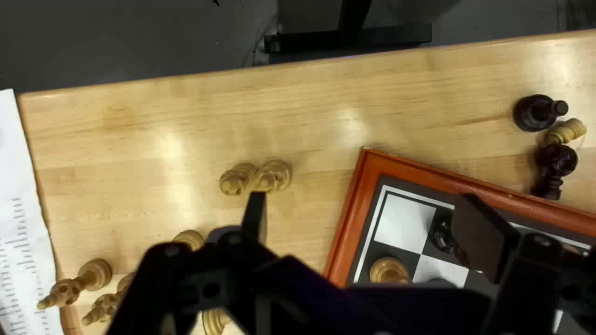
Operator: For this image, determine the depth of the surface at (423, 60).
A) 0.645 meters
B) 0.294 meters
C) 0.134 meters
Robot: B
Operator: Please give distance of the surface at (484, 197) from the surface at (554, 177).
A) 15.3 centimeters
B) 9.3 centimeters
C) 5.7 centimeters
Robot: C
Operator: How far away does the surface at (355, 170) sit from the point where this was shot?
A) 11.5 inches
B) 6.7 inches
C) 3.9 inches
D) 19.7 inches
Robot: A
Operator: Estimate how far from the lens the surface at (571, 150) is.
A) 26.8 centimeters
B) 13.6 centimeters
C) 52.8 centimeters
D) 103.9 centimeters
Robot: A
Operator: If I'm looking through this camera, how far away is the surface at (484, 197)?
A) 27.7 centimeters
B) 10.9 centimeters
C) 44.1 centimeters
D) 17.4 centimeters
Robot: A
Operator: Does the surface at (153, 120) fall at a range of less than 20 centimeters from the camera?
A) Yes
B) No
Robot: B
